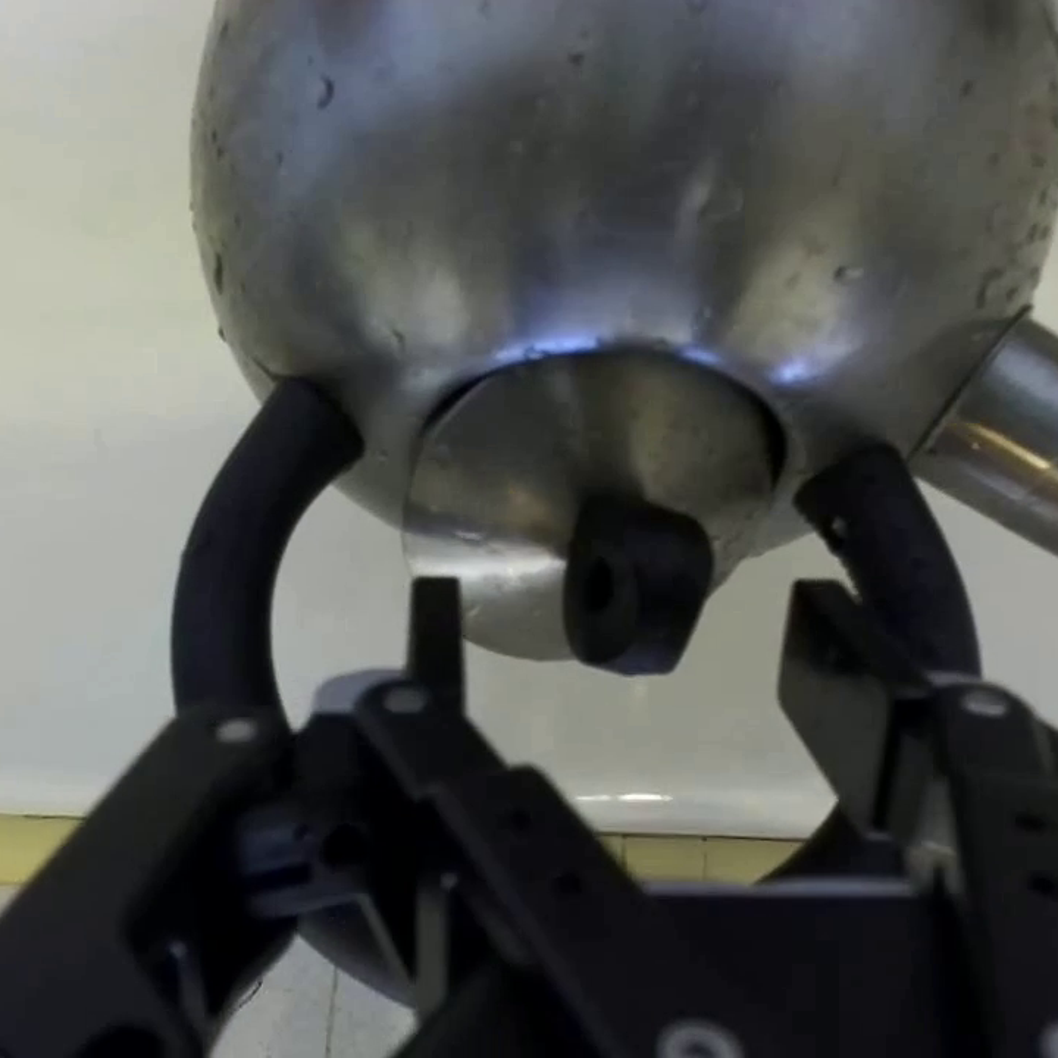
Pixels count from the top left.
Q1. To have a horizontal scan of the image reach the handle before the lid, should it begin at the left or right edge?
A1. left

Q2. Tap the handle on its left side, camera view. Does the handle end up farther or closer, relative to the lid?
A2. closer

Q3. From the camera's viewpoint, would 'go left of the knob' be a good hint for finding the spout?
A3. no

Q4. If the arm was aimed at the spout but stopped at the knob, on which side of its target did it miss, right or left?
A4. left

